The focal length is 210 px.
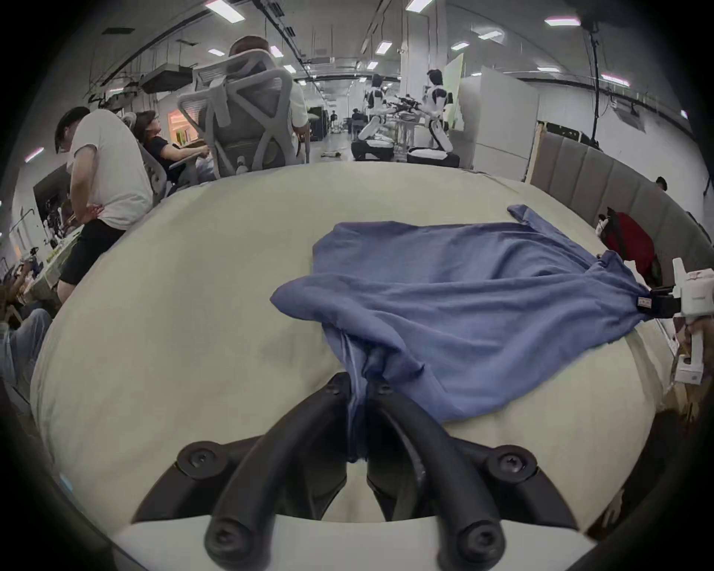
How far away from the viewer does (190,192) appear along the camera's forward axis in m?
0.676

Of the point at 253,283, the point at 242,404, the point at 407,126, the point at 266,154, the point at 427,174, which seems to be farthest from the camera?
the point at 407,126

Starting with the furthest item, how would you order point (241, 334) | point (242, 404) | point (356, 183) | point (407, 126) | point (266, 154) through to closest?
point (407, 126), point (266, 154), point (356, 183), point (241, 334), point (242, 404)

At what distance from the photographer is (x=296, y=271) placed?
262mm

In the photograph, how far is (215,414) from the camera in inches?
5.11

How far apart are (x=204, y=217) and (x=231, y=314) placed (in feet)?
1.295

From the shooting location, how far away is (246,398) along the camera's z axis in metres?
0.145

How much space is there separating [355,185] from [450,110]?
11.013 feet

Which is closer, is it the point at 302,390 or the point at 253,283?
the point at 302,390

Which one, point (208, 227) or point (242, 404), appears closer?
point (242, 404)

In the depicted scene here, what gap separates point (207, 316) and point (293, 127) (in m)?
0.947

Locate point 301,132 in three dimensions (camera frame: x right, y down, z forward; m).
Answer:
(-0.267, -0.731, 0.810)

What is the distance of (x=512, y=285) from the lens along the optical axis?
21.2 cm

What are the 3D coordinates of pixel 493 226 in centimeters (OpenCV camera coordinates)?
(24.7, -10.8, 32.6)

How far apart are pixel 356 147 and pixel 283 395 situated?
368.5cm

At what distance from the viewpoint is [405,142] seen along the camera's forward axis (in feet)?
10.122

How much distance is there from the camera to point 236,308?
0.216 metres

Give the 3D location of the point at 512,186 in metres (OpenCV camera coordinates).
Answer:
(0.704, -0.457, 0.727)

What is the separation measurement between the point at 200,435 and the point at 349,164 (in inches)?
35.71

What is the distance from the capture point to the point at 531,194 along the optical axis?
67.7 cm

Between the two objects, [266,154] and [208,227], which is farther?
[266,154]

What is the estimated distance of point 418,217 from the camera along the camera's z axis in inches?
15.22

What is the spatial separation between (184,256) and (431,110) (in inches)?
114.56
